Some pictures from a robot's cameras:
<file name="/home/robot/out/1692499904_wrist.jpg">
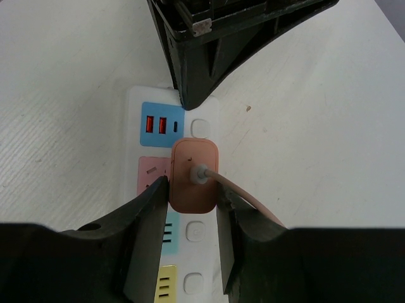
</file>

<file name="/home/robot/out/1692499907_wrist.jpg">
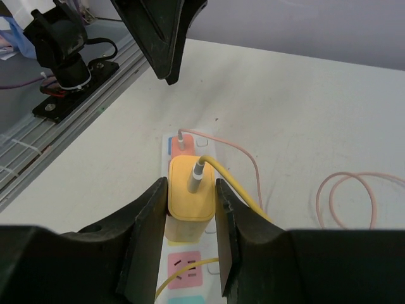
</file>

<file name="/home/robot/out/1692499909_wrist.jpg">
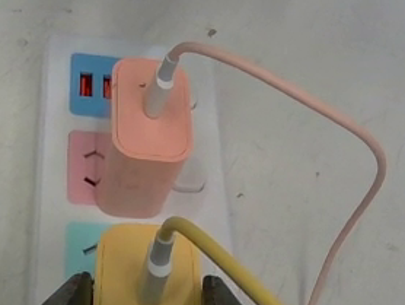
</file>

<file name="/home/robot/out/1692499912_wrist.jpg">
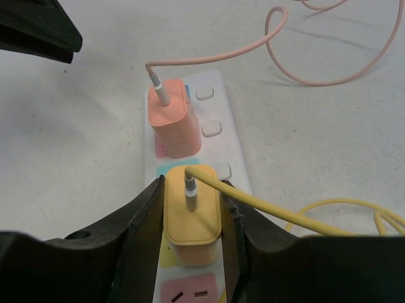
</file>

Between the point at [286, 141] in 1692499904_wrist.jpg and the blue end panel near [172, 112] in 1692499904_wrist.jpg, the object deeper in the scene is the point at [286, 141] in 1692499904_wrist.jpg.
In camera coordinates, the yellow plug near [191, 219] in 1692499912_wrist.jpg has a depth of 129 millimeters.
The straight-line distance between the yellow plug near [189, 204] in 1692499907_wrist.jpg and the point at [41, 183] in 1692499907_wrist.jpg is 331 millimeters.
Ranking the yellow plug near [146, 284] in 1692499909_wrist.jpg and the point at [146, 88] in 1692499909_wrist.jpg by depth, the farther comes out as the point at [146, 88] in 1692499909_wrist.jpg.
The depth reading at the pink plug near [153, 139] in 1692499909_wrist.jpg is 190 millimeters.
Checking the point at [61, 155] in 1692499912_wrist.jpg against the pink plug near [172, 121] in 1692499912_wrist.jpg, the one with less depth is the pink plug near [172, 121] in 1692499912_wrist.jpg.
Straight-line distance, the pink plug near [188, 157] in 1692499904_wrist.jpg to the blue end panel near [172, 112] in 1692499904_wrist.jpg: 67 millimeters.
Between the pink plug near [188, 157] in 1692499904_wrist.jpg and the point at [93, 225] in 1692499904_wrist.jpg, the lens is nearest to the point at [93, 225] in 1692499904_wrist.jpg.
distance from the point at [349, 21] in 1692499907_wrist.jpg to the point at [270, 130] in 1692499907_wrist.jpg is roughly 311 millimeters
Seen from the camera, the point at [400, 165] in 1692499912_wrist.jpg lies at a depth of 202 millimeters.
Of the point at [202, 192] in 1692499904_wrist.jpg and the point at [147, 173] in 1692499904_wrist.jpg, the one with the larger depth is the point at [147, 173] in 1692499904_wrist.jpg.
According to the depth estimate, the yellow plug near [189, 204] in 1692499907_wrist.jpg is 134 millimeters from the camera.
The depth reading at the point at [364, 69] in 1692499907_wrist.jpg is 481 millimeters.
